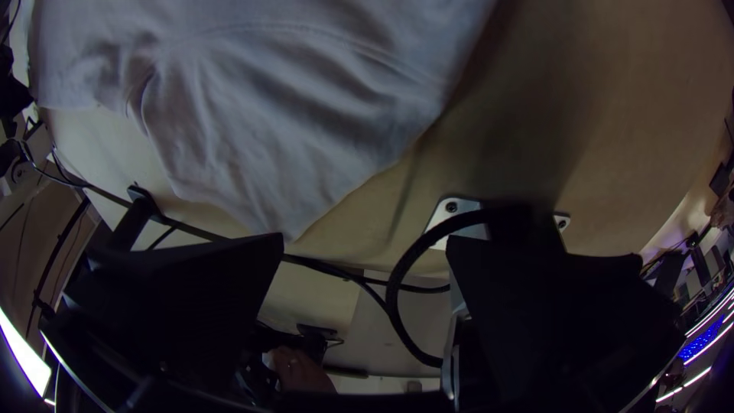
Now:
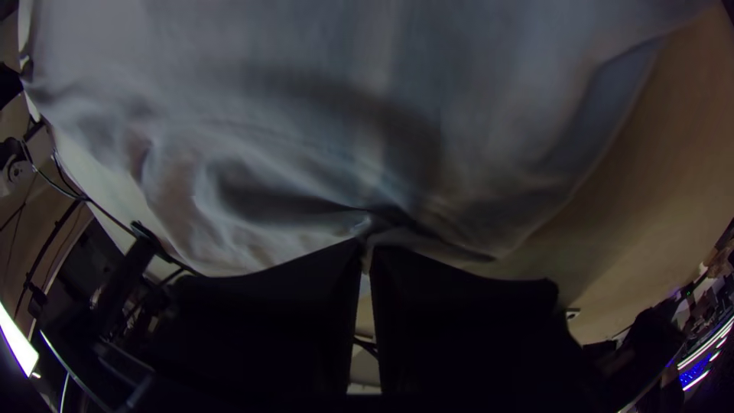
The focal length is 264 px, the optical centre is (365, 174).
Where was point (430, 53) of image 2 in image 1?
out of view
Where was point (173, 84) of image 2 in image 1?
[174, 11]
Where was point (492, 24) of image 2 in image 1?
out of view
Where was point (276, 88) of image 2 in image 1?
out of view
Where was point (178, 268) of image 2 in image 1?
[168, 228]
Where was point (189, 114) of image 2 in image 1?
[184, 30]
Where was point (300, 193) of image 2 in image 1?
[266, 71]
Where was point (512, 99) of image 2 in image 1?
out of view
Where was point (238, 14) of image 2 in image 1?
out of view
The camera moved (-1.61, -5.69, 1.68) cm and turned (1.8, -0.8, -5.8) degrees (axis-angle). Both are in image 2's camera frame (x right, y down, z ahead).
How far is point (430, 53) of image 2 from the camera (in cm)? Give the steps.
In image 1: out of view, so can't triangulate
Estimated depth: about 5.9 cm
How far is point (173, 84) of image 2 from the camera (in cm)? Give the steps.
In image 1: (174, 11)
Lens distortion: too large to triangulate
Estimated depth: about 7.6 cm
